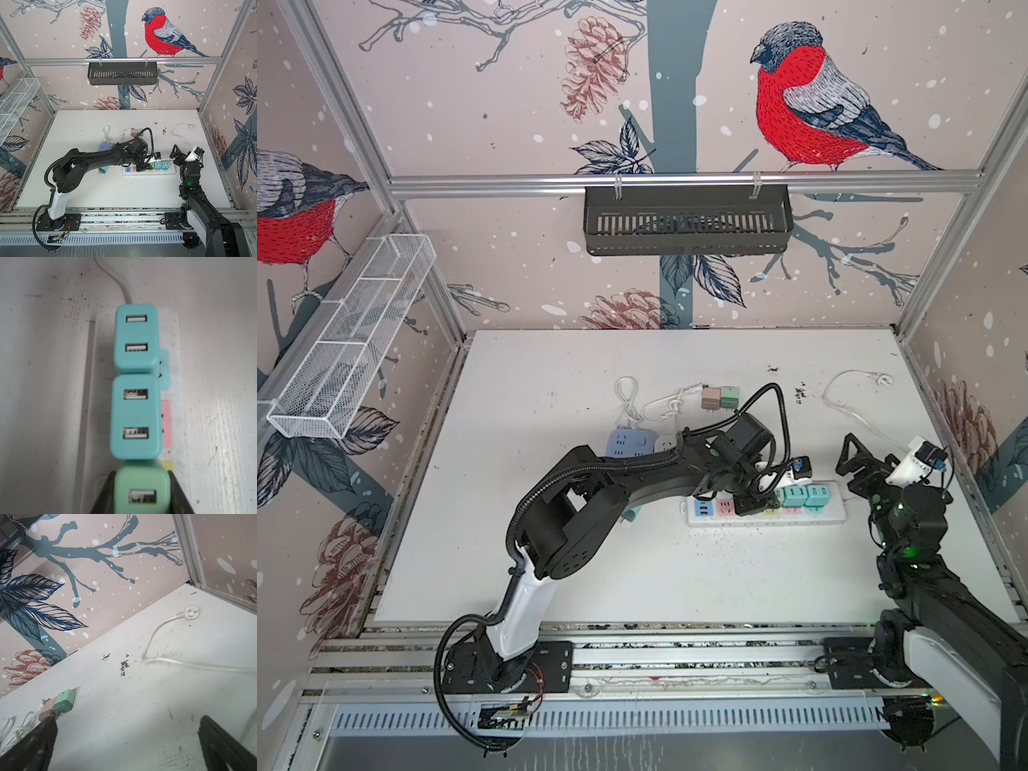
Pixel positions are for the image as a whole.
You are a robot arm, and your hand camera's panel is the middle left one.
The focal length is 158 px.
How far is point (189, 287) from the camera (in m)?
0.181
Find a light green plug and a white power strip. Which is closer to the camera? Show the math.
Light green plug: pixel (141, 496), depth: about 6.9 cm
White power strip: pixel (174, 330), depth: about 14.2 cm
Depths: 6.9 < 14.2
Closer to the camera: light green plug
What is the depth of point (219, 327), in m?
0.169
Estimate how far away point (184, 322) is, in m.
0.171
